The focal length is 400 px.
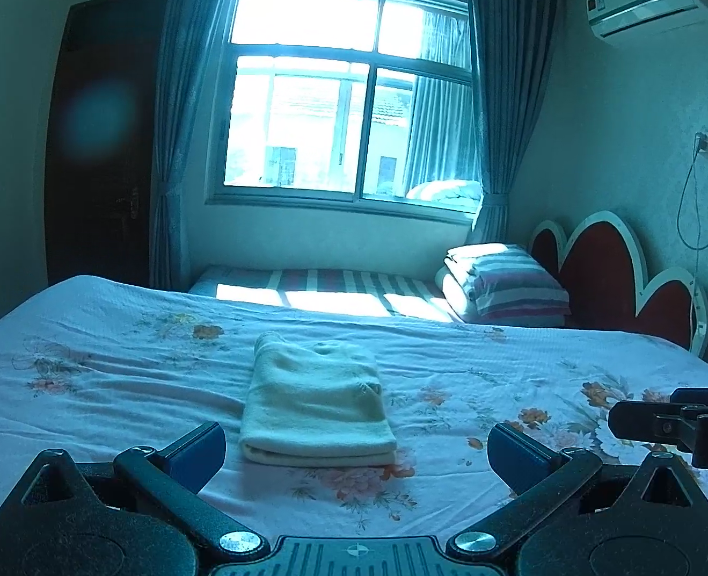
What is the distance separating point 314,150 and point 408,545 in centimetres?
239.6

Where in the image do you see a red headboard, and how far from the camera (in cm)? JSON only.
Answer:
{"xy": [611, 275], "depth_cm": 160.9}

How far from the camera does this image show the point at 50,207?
2.07m

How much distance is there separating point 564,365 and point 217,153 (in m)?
2.11

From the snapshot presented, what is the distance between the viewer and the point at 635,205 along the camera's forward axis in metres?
1.53

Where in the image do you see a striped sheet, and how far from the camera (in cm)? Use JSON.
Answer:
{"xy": [337, 286], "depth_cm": 212.3}

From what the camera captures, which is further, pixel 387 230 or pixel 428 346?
pixel 387 230

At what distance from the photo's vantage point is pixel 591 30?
5.503 feet

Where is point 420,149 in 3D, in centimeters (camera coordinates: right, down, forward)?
(39.4, -84.4, 232.7)

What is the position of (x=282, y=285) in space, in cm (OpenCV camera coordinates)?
(-36.7, -1.8, 204.1)

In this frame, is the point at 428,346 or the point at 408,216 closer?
the point at 428,346

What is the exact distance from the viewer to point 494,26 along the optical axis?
6.412 feet

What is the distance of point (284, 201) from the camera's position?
226.8 centimetres

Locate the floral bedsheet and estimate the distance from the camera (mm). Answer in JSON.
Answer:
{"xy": [117, 367], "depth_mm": 544}

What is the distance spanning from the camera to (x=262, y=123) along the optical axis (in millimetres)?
2215

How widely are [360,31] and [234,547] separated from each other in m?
2.57

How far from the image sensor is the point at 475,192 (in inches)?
95.57

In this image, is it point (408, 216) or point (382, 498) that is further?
point (408, 216)

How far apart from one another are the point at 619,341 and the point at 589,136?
149.5cm

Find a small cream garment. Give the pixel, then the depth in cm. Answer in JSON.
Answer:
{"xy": [316, 404], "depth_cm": 49.5}

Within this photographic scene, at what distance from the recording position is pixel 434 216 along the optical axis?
2352 millimetres
